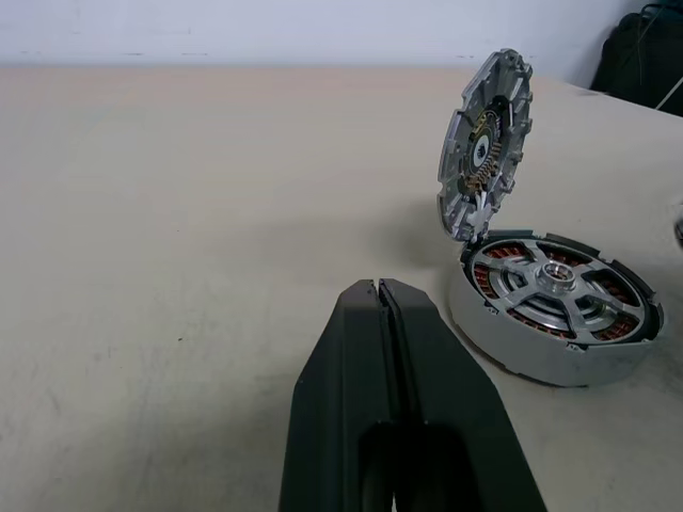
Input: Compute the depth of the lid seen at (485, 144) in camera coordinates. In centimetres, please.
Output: Around 21cm.
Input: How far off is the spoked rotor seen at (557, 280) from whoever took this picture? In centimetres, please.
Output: Around 19cm.
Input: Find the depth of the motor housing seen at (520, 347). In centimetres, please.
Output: Around 17cm.
